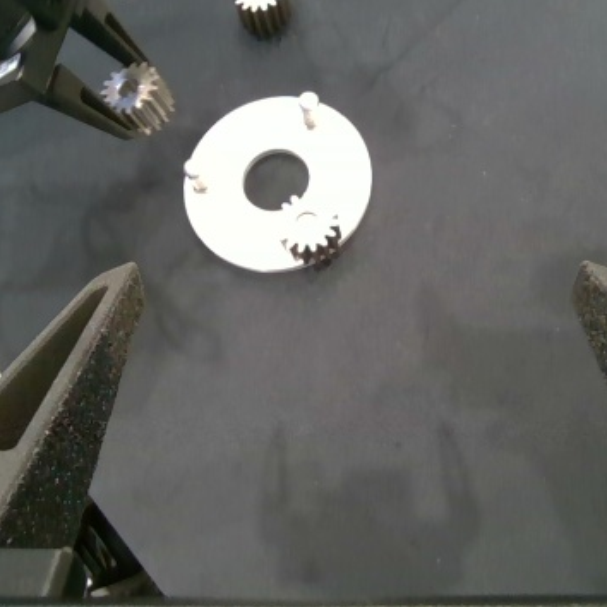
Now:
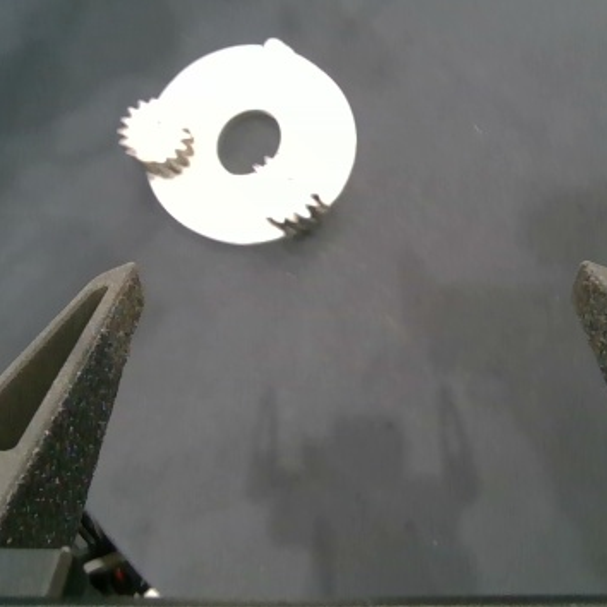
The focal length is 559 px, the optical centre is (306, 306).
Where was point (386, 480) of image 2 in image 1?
[394, 499]
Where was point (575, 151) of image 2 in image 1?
[576, 195]
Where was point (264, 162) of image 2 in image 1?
[292, 201]
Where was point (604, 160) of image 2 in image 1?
[604, 204]
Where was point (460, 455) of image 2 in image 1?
[465, 476]
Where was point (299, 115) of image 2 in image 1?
[323, 158]
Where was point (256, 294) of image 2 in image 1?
[276, 318]
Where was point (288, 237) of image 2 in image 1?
[308, 266]
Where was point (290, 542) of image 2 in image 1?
[300, 556]
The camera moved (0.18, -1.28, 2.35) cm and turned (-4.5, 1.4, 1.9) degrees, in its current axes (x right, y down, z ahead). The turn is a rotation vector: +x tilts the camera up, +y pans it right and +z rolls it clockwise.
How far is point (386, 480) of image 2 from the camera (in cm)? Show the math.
Match in image 1: (394, 499)
Lens distortion: small
Corrected for the turn = (394, 499) rotated by (4.5, -1.4, -1.9) degrees = (384, 448)
Shift in y = 448 - 480 = -32 px
Pixels from centre = 448 - 306 = 142 px
Depth = (focal length * move down - pixels from centre * move ahead) / shift = (559 * (-1.28) - 142 * 2.35) / (-32) = (-715.52 - 333.7) / (-32) = -1049.22 / (-32) = 32.8 cm
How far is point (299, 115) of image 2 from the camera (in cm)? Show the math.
Match in image 1: (323, 158)
Lens distortion: small
Corrected for the turn = (323, 158) rotated by (4.5, -1.4, -1.9) degrees = (304, 110)
Shift in x = 304 - 299 = 5 px, too small to triangulate
Depth: about 36.3 cm
